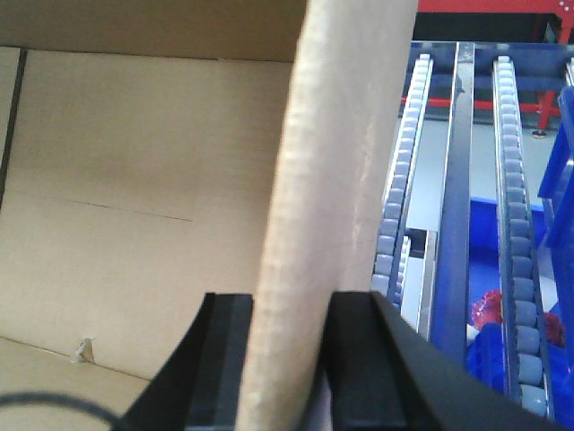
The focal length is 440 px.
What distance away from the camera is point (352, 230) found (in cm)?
12.4

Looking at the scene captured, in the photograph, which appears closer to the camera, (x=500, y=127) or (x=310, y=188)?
(x=310, y=188)

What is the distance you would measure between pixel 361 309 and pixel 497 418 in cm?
4.2

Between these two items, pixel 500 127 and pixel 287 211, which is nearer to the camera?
pixel 287 211

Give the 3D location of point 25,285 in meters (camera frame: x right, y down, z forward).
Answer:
(-0.232, 0.076, 0.400)

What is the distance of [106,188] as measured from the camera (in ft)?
1.26

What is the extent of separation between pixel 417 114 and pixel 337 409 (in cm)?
86.8

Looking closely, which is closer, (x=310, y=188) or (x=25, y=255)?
(x=310, y=188)

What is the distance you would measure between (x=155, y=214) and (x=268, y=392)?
0.32 metres

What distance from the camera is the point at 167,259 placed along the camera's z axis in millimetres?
362

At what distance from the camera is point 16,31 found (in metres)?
0.36

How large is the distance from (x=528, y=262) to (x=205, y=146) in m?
0.46

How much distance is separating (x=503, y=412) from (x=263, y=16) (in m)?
0.24

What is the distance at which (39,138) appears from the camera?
40.8 cm

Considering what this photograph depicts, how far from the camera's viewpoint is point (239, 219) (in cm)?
34.4

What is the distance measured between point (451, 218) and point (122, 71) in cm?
44.8

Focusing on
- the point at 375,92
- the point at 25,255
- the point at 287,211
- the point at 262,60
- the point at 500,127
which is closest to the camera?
the point at 287,211

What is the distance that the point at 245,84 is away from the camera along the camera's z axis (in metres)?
0.34

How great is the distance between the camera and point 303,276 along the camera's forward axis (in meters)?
0.08

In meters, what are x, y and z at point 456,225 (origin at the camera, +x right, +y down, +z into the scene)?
(0.225, 0.035, 0.597)

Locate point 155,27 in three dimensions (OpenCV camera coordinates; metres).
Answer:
(-0.088, -0.115, 0.301)

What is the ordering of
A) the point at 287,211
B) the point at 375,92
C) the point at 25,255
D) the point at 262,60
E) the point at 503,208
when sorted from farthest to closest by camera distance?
the point at 503,208, the point at 25,255, the point at 262,60, the point at 375,92, the point at 287,211

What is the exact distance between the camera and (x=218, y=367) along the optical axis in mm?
82
